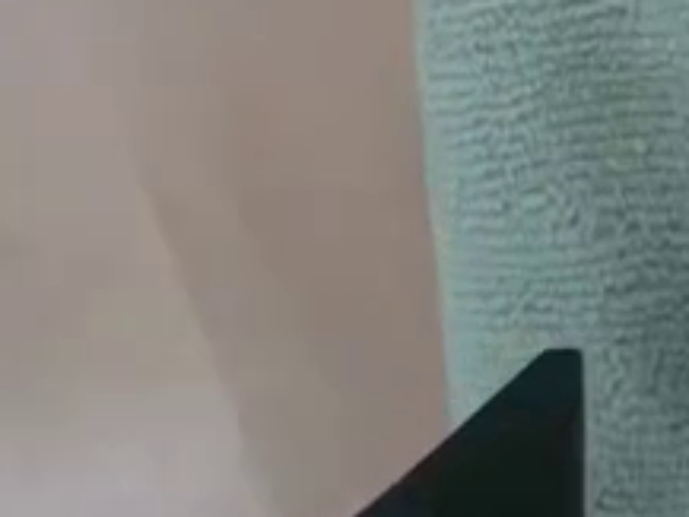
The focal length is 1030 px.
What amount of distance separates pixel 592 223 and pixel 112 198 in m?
0.093

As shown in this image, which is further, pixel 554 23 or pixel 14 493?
pixel 14 493

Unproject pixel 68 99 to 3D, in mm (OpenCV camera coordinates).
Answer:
(-43, -26, 182)

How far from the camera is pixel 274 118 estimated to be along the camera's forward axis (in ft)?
0.532

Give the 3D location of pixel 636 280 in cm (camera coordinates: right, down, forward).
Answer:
(3.3, 0.3, 11.2)

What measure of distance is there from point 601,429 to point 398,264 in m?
0.047

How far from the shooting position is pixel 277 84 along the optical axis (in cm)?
16.1

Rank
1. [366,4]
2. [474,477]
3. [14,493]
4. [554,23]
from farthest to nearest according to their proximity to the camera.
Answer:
[14,493], [366,4], [554,23], [474,477]

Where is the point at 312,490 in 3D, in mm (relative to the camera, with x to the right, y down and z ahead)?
(-4, 37, 170)

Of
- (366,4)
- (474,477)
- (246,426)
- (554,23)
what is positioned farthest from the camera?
(246,426)

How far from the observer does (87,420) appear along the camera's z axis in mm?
192

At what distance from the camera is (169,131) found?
0.567 feet

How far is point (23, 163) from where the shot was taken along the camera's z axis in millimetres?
190

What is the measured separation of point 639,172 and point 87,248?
0.348 ft

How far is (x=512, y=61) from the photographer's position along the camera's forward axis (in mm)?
115

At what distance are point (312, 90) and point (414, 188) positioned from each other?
22 millimetres

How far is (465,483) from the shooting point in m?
0.075

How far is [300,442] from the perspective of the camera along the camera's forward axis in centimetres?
17.0

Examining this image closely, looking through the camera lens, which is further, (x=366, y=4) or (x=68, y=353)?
(x=68, y=353)

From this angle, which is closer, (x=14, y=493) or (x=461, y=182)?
(x=461, y=182)

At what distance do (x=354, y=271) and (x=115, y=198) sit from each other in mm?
45

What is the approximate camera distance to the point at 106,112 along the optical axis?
179mm
